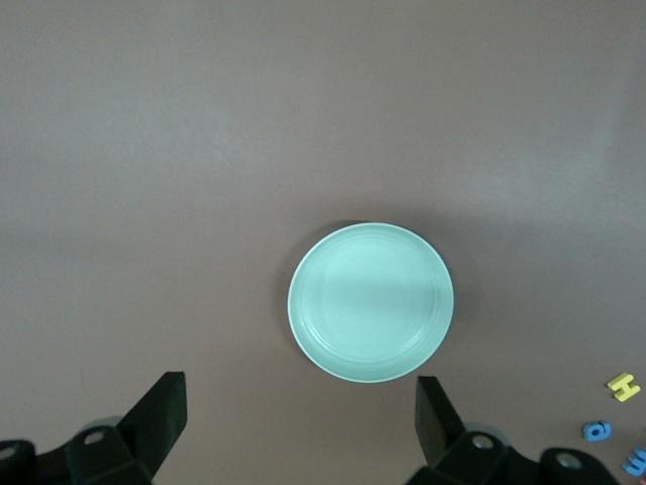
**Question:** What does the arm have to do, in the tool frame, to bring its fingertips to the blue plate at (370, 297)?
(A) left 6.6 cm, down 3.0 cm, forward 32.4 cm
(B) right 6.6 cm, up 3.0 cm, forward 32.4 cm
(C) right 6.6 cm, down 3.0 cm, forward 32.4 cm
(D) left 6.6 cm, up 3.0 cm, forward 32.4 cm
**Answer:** (C) right 6.6 cm, down 3.0 cm, forward 32.4 cm

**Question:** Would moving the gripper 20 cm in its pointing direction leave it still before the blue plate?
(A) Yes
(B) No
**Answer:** (A) Yes

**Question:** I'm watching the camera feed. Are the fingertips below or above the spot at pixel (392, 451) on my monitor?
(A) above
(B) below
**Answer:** (A) above

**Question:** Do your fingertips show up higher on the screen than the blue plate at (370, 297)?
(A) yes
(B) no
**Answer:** (B) no

